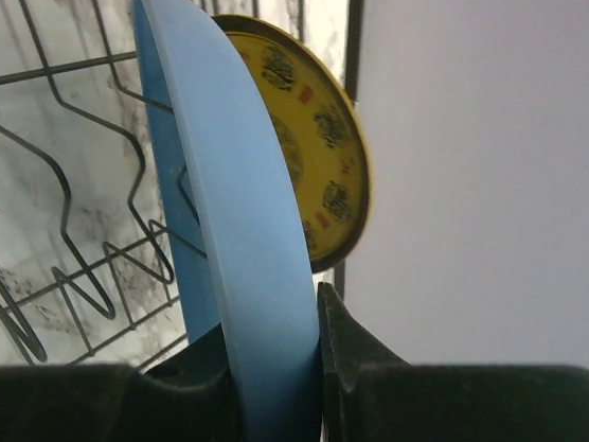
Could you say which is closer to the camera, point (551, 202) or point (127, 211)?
point (127, 211)

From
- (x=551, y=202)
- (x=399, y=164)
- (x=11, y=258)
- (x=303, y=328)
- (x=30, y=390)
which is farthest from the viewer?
(x=399, y=164)

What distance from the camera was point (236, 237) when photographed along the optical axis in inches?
3.11

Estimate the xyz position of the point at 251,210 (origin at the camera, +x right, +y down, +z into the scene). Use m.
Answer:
(-0.008, -0.002, 0.083)

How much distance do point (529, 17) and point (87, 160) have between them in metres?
0.323

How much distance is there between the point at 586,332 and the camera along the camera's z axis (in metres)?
0.357

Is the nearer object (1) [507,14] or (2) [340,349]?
(2) [340,349]

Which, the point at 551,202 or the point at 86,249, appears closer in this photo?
the point at 86,249

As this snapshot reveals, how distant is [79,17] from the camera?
0.712 feet

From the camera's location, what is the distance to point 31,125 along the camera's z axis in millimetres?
217

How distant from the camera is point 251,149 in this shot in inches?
3.44

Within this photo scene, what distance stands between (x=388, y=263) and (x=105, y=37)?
36.4 cm

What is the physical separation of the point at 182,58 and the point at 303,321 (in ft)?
0.193

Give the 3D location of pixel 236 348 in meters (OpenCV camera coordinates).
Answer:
(-0.010, 0.023, 0.074)

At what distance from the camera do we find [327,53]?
1.228 feet

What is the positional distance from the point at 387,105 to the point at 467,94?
0.081 metres

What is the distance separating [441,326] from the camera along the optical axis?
18.40 inches

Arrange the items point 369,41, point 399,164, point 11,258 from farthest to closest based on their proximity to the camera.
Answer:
1. point 399,164
2. point 369,41
3. point 11,258

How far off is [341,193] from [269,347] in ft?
0.508

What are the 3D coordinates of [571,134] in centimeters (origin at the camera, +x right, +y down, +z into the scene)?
(21.5, -6.8, 31.3)

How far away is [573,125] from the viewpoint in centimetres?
31.0

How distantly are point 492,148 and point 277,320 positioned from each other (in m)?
0.340

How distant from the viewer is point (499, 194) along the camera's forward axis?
1.207 ft
